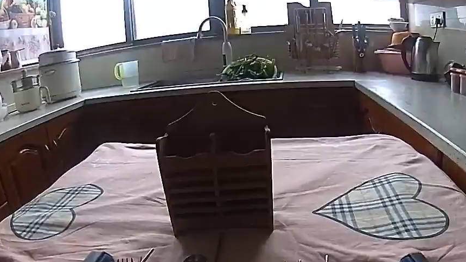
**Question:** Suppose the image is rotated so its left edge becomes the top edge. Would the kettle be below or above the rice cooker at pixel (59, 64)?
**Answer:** Below

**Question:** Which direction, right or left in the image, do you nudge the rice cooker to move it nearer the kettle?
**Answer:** Right

